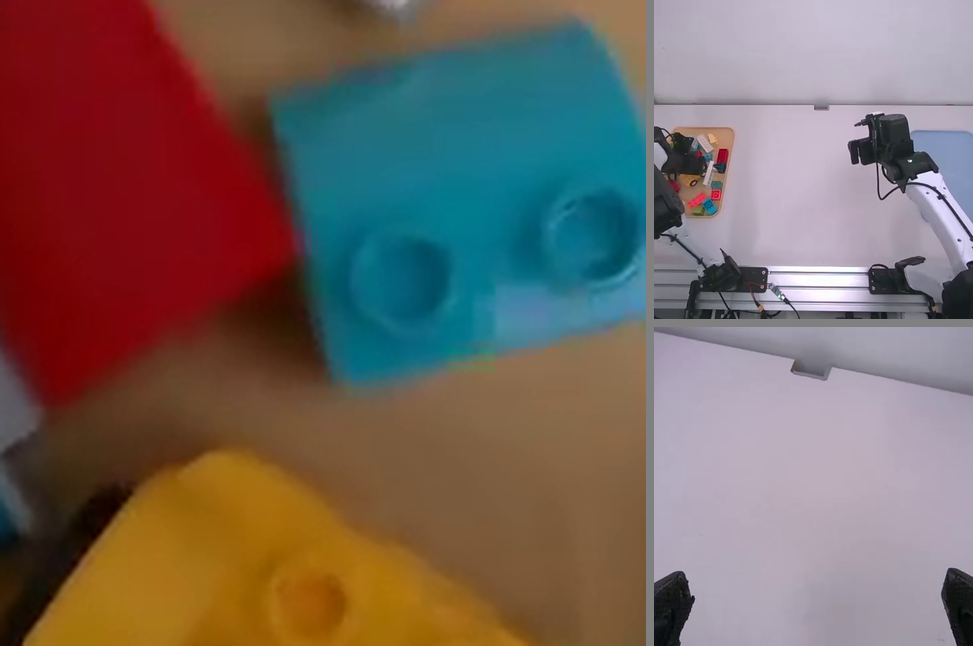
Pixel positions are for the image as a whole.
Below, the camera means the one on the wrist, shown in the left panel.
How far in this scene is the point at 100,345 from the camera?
0.121 m

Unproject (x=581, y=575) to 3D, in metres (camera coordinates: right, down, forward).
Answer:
(0.029, 0.028, 0.142)

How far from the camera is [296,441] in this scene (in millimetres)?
142

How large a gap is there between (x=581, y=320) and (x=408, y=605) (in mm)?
30

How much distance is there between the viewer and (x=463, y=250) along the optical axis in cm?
11.4

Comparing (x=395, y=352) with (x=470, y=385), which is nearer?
(x=395, y=352)

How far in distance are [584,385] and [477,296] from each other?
0.034 meters

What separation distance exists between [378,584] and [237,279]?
0.030m

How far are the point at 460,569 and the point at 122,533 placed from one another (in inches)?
1.72

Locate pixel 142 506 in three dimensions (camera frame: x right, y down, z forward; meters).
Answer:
(-0.017, 0.017, 0.117)

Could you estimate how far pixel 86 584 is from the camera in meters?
0.114

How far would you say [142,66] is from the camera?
115 mm

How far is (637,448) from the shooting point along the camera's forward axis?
0.468ft

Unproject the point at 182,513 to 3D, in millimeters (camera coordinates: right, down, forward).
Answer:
(-13, 18, 117)

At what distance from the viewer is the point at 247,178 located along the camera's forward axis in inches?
4.48

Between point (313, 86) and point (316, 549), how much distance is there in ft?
0.150

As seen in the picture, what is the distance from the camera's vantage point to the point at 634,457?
14.3cm

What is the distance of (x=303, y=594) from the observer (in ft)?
0.381

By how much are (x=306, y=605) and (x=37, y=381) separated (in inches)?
1.37
